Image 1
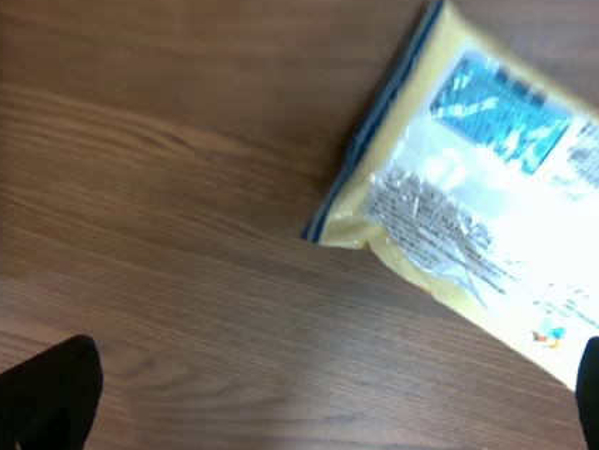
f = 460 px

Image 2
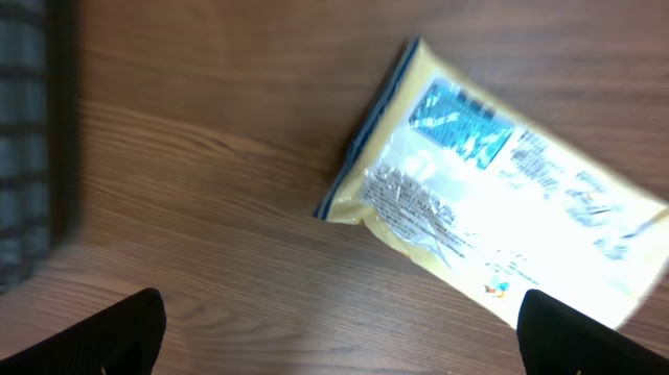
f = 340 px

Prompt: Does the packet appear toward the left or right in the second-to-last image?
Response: Right

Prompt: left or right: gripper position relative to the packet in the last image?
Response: Left

